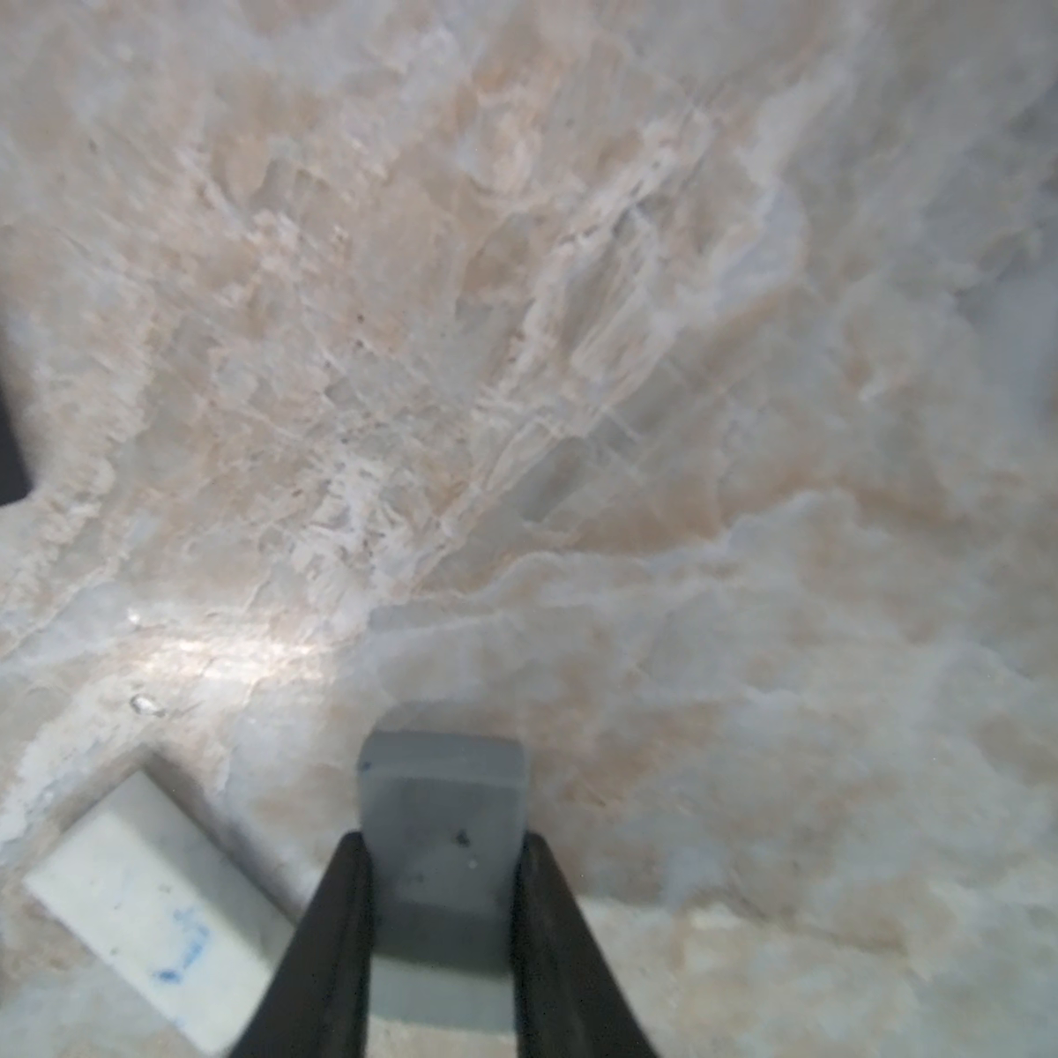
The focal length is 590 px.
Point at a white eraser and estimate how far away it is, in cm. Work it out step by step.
Position in the image: (137, 879)
Edges: (116, 971), (228, 860)
Span in the image = √((228 - 116)² + (971 - 860)²) = 158 px
Actual span ≈ 2.6 cm
Depth = focal length × actual span / span in the image = 590 × 2.6 / 158 = 9.7 cm
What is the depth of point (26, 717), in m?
0.099
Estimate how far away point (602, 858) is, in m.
0.097
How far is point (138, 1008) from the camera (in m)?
0.116
